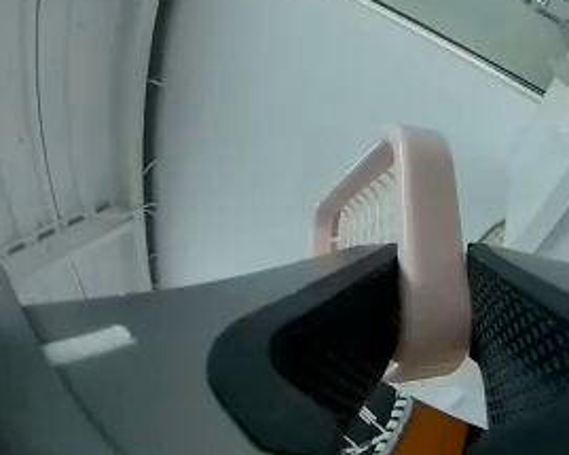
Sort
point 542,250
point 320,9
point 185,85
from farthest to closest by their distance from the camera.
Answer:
1. point 185,85
2. point 320,9
3. point 542,250

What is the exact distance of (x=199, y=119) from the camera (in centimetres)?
195.9

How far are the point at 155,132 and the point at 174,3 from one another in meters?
0.948

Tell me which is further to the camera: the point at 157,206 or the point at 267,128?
the point at 157,206

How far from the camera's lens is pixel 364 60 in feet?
3.464

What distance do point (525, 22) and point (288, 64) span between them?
3.290 feet

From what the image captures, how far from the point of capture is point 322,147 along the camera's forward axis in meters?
1.391

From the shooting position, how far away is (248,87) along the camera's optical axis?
1.552 metres

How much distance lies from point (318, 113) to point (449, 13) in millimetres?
684

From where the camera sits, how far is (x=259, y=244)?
208.9 centimetres

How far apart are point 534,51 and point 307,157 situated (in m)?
1.065

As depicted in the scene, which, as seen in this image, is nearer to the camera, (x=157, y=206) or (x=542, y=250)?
(x=542, y=250)

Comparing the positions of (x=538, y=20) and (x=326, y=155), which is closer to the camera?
(x=538, y=20)

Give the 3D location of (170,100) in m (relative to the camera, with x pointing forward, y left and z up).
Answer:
(2.122, 0.782, 0.749)

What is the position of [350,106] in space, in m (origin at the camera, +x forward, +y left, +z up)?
(1.198, -0.234, 0.460)

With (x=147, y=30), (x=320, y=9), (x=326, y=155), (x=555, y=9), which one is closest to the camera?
(x=555, y=9)

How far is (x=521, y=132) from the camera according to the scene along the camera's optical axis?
0.796 meters

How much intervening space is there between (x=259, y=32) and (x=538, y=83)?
123.9 centimetres

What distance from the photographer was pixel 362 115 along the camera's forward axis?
46.32 inches

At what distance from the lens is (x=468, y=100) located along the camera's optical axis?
86.4 cm

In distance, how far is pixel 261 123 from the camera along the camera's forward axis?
1.596 metres

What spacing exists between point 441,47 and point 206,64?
1323 millimetres

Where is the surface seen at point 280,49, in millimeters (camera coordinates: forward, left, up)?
(1312, 68, 744)
